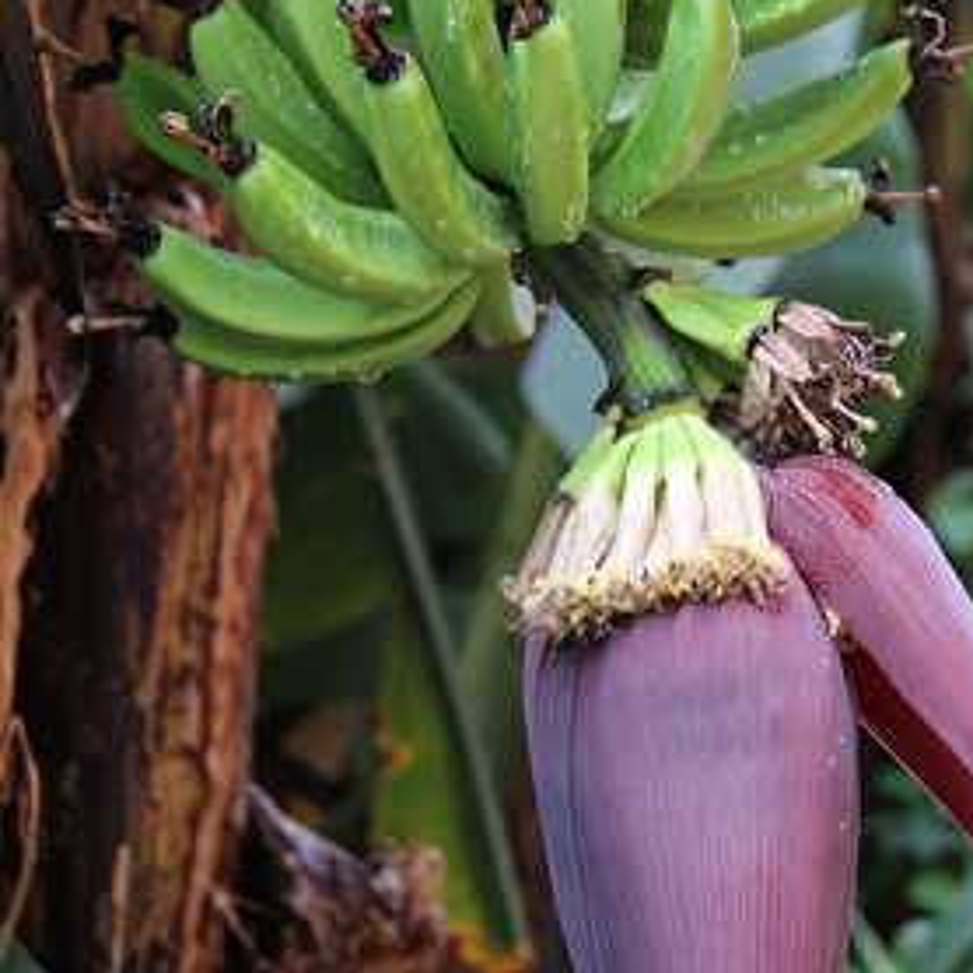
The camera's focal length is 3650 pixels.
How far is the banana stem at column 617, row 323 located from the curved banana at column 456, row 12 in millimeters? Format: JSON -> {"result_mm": 114}
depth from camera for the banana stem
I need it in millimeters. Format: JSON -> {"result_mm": 1178}
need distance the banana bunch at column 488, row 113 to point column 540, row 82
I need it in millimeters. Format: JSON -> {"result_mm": 48}
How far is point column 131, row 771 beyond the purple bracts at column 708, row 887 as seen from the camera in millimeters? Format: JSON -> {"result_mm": 408}
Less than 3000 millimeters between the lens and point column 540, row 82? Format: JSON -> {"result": true}
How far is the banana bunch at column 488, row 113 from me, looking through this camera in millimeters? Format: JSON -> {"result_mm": 1162}
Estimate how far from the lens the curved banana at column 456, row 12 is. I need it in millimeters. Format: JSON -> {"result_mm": 1144}
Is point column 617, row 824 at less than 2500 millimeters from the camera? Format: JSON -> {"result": true}
